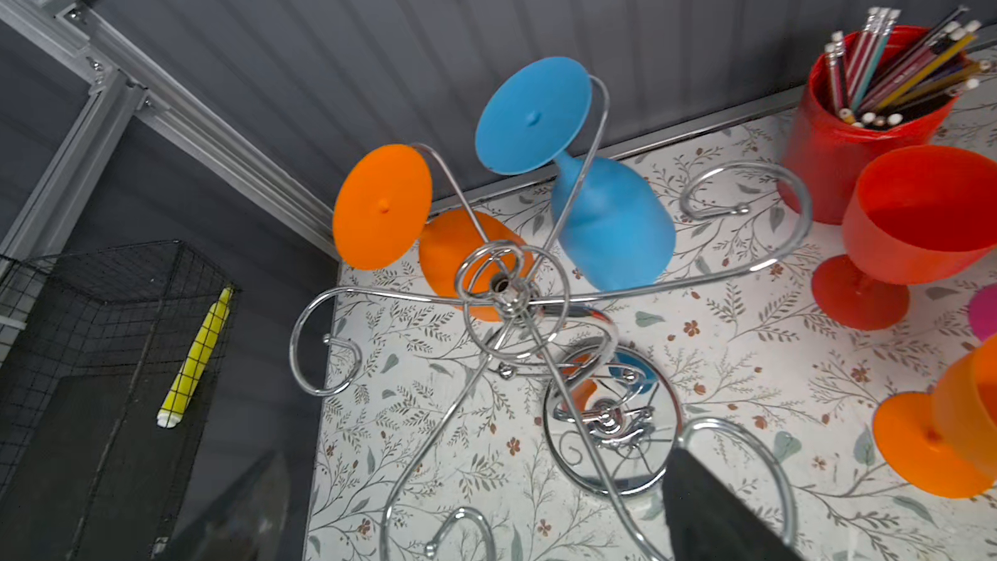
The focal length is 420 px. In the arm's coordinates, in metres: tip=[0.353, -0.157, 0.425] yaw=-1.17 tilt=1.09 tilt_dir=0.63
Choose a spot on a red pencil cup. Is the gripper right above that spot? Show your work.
Red pencil cup: pixel (830, 150)
Going straight down, the gripper lands at: (634, 514)
Offset right in the image ≈ 0.234 m
Offset up in the image ≈ 0.254 m
Image right, in the arm's axes = (cos(yaw), sin(yaw)) = (cos(-1.17), sin(-1.17)) = (0.390, -0.921)
Image up, in the arm's axes = (-sin(yaw), cos(yaw)) = (0.921, 0.390)
Move = offset right × image right + offset up × image up = 0.234 × (0.390, -0.921) + 0.254 × (0.921, 0.390) = (0.325, -0.116) m
Target = tip + move = (0.353, -0.157) + (0.325, -0.116) = (0.678, -0.273) m
Length of the move = √(0.325² + (-0.116)²) = 0.345 m
Lined up (within 0.02 m)? 0.345 ≥ 0.02, so no
